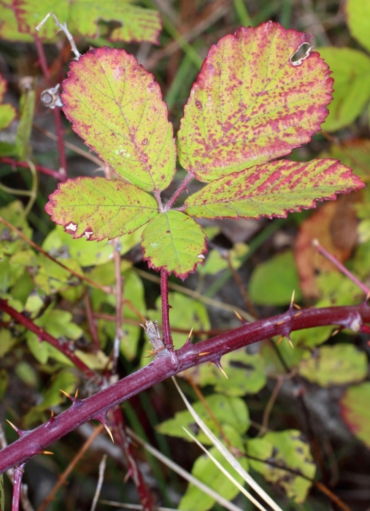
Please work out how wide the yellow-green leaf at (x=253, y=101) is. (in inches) About 1.5 in across.
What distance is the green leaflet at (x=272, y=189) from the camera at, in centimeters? Depth: 20.2 cm.
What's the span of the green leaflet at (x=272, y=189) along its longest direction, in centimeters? About 4.9 cm.
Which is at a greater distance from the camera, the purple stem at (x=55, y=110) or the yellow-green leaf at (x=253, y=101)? The purple stem is further away.
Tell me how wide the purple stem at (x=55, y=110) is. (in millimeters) Something like 3 mm.
